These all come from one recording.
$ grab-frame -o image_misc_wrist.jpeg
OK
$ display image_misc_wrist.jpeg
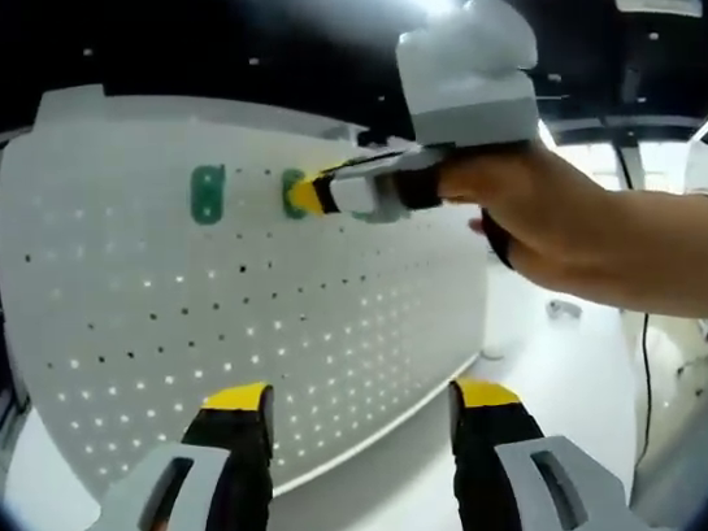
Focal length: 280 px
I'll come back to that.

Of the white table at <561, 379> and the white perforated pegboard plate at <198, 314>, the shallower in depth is the white perforated pegboard plate.
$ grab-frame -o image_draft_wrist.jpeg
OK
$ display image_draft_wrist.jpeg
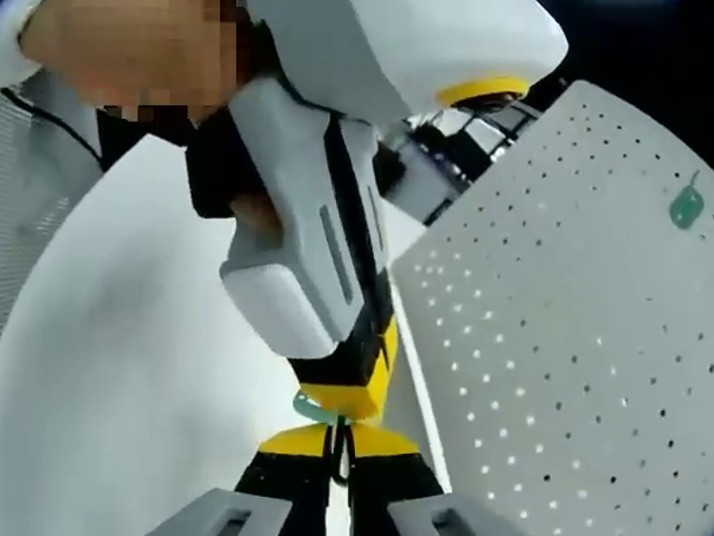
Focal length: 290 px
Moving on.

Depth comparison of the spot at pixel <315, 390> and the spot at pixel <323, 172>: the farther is the spot at pixel <315, 390>.
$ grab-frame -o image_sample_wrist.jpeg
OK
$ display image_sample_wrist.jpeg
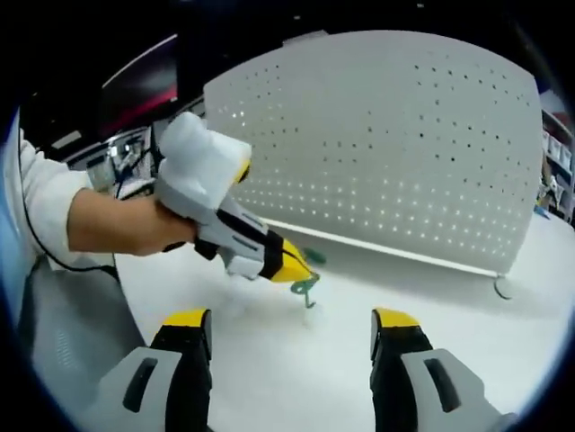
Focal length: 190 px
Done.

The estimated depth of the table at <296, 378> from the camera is 14.6 centimeters.
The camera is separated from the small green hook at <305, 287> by 22.8 centimeters.
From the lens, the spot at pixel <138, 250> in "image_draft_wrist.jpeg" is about 17.1 centimeters away.
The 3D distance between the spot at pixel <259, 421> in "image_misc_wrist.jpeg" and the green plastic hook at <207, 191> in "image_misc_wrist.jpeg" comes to 17.0 centimeters.
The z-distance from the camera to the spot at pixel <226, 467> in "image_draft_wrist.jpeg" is 12.1 centimeters.
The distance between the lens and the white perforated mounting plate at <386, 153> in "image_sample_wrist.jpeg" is 24.2 centimeters.
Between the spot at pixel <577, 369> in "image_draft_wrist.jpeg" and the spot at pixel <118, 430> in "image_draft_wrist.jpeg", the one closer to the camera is the spot at pixel <118, 430> in "image_draft_wrist.jpeg".
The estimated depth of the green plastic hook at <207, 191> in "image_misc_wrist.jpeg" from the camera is 18.2 centimeters.
